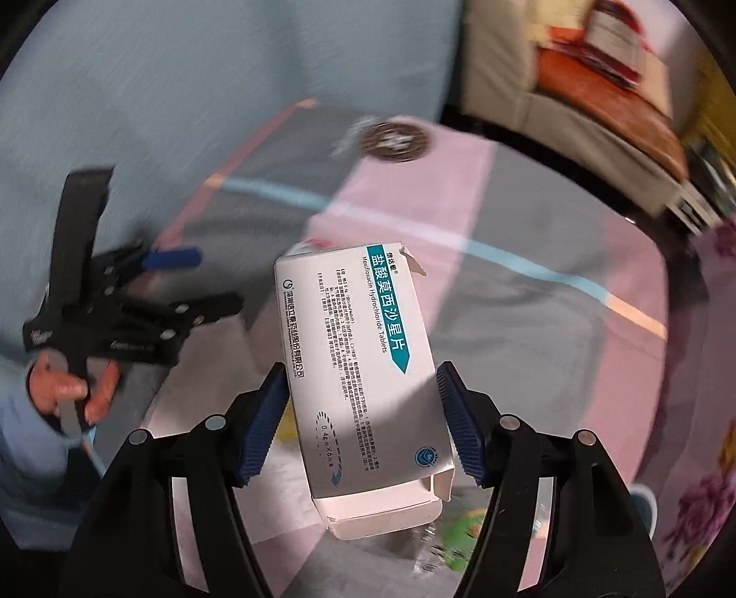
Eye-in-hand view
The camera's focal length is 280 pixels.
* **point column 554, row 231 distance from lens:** 23cm
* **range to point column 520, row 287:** 21cm
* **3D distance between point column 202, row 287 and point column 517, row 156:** 38cm
